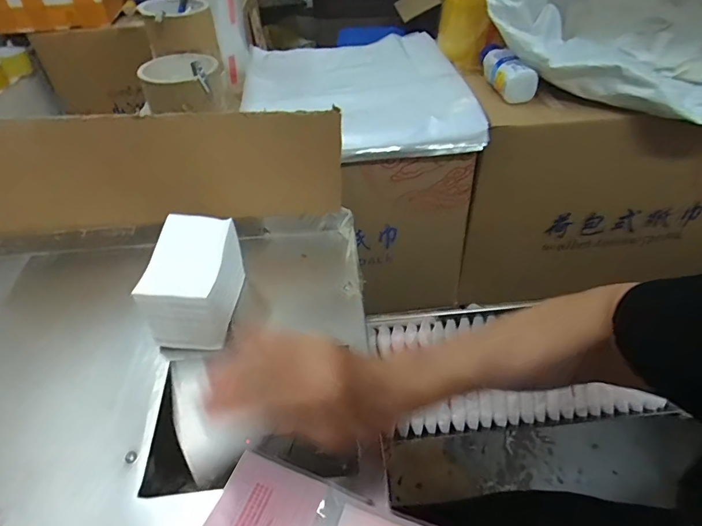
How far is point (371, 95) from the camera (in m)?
0.685
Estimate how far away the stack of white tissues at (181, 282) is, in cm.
44.5
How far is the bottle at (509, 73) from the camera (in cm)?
67.6
